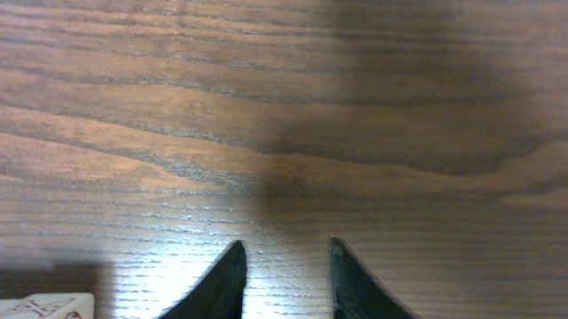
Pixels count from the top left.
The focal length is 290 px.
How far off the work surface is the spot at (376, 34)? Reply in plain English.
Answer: It's 0.0 centimetres up.
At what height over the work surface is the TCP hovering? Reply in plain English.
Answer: The drop is 4.7 centimetres.
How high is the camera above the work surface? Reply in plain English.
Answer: It's 14.4 centimetres up.
